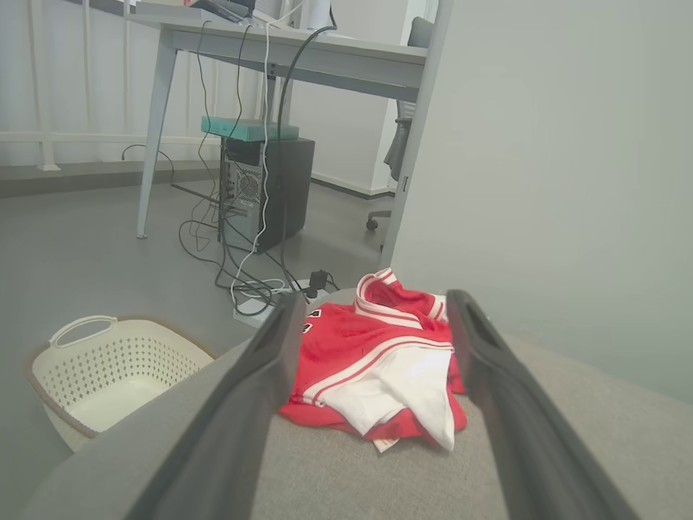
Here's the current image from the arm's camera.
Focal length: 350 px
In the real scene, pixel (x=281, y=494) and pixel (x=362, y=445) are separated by 6.9 cm, point to point.
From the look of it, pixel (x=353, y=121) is 290.6 cm from the camera.
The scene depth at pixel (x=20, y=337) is 91.1 cm.
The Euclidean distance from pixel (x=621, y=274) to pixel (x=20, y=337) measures 136.9 cm.
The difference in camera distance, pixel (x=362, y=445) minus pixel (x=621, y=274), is -35.7 cm.
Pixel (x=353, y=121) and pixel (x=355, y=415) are 290.2 cm apart.
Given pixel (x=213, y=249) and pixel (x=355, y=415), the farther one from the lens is pixel (x=213, y=249).
